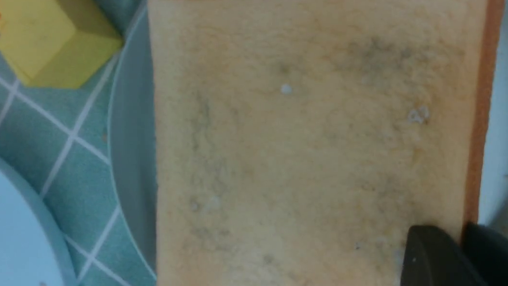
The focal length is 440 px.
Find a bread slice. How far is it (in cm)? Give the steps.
Location: (304, 140)
Endpoints: (156, 154), (484, 142)
Size in the image = √((484 − 156)² + (154 − 142)²) = 328 px
Physical size ≈ 10.1 cm
Depth = focal length × physical size / size in the image = 440 × 10.1 / 328 = 13.5 cm
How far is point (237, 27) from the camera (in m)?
0.132
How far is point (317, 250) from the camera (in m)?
0.130
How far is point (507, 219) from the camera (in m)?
0.177
